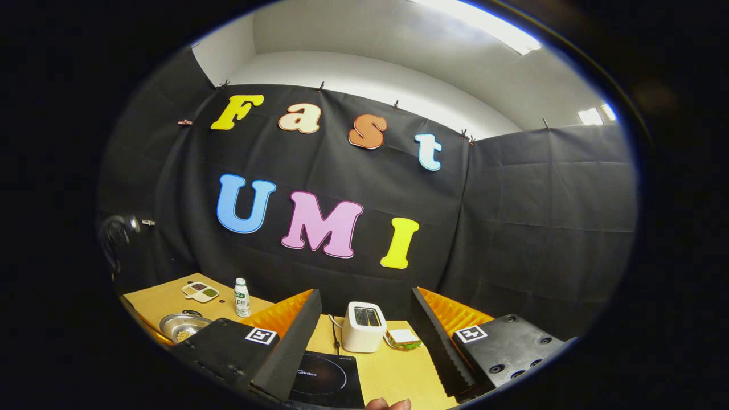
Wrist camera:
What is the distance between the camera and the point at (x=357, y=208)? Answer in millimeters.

948 millimeters.

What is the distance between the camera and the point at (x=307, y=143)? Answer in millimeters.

959 millimeters.

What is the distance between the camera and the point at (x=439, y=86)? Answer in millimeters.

1597 millimeters.

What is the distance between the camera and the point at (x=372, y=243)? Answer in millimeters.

937 millimeters.

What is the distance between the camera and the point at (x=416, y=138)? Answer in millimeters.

1095 millimeters.

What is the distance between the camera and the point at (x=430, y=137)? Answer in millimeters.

1120 millimeters.

